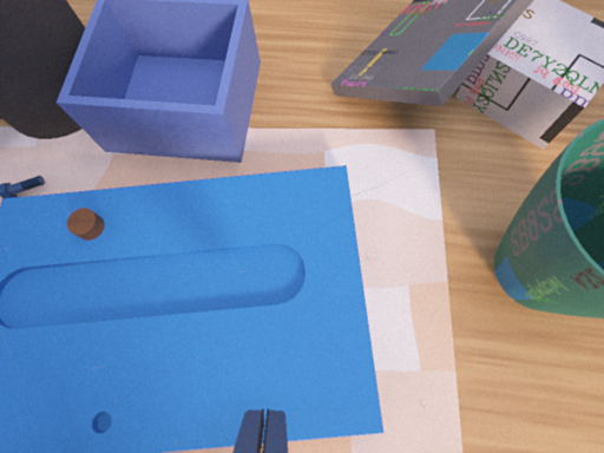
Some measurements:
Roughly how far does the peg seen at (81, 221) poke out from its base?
9 millimeters
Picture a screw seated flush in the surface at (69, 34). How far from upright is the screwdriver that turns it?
90°
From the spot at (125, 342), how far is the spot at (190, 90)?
152 millimeters
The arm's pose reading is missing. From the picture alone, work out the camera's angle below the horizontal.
70°
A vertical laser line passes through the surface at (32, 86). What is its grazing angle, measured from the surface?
0°
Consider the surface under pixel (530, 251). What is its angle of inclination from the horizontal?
82°
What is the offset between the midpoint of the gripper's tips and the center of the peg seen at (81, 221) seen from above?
129 millimeters
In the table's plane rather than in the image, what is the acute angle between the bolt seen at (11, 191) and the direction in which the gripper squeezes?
22°
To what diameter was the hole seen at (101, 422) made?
9 millimeters
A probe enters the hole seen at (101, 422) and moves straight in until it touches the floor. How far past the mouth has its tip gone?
5 millimeters
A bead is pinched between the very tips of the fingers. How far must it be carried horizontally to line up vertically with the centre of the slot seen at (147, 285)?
83 millimeters
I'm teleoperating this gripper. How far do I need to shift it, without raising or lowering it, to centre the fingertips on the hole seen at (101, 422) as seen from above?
77 millimeters
